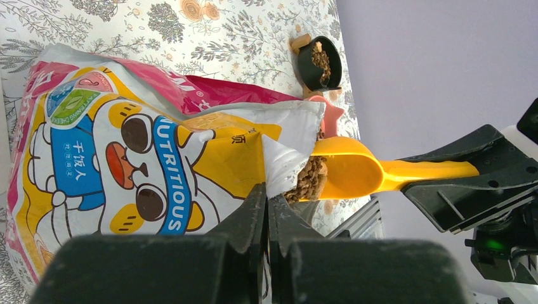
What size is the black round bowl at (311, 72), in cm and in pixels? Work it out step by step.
Physical size: about 12.9 cm
Edge pixels: (319, 36), (319, 90)
Apparent size = 90 - 36 = 54 px
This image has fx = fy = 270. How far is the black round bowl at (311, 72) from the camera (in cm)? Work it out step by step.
Distance = focal length * physical size / apparent size = 270 * 12.9 / 54 = 64.5 cm
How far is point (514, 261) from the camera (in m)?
0.329
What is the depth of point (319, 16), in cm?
72.5
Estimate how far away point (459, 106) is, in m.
0.683
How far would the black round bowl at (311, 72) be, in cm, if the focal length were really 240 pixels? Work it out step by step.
Distance = focal length * physical size / apparent size = 240 * 12.9 / 54 = 57.3 cm
